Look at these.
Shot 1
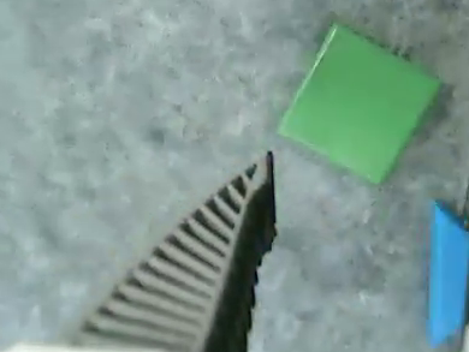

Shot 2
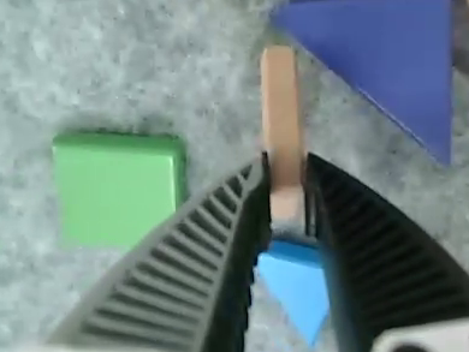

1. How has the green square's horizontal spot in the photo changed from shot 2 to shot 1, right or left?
right
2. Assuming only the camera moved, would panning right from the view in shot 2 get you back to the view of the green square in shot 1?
no
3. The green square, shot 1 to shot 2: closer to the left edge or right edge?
left edge
